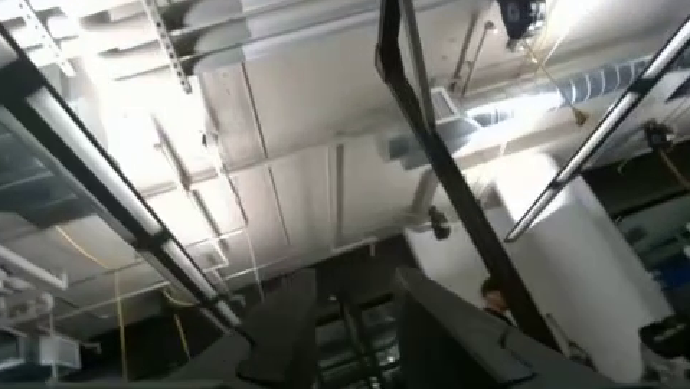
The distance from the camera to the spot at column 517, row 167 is 3338 mm.
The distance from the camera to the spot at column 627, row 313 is 2934 mm.
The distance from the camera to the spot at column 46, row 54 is 1542 mm.
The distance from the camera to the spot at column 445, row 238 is 3632 mm.
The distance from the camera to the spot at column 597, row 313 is 2999 mm.
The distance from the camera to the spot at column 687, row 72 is 2809 mm.
